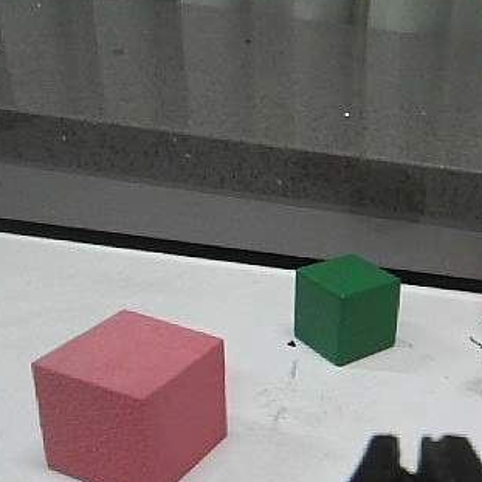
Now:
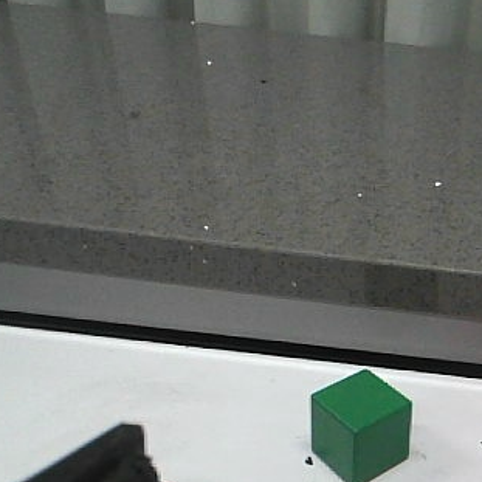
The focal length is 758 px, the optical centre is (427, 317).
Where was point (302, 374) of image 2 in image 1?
[284, 278]
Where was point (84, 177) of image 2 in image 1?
[64, 85]
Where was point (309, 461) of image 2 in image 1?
[291, 343]
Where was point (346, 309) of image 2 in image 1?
[331, 212]
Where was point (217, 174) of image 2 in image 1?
[201, 93]
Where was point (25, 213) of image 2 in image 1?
[2, 103]
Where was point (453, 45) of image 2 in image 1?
[434, 35]
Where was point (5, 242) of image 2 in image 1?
out of view
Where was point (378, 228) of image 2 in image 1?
[366, 136]
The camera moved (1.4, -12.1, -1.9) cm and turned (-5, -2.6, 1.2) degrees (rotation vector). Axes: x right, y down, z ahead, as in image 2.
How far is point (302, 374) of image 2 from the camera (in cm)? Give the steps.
In image 1: (284, 278)
Lens distortion: small
Without the rotation = (284, 278) rotated by (5, 2.6, -1.2) degrees = (317, 214)
Parallax in y = 214 - 374 = -160 px
Pixels from centre = 214 - 317 = -103 px
Depth = (focal length · move down - pixels from centre · move ahead) / parallax = (758 · (-12.1) - (-103) · (-1.9)) / (-160) = (-9171.8 - 195.7) / (-160) = -9367.5 / (-160) = 58.5 cm
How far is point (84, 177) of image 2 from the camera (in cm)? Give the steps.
In image 1: (64, 85)
Lens distortion: small
Without the rotation = (64, 85) rotated by (5, 2.6, -1.2) degrees = (90, 24)
Parallax in y = 24 - 177 = -153 px
Pixels from centre = 24 - 317 = -293 px
Depth = (focal length · move down - pixels from centre · move ahead) / parallax = (758 · (-12.1) - (-293) · (-1.9)) / (-153) = (-9171.8 - 556.7) / (-153) = -9728.5 / (-153) = 63.6 cm
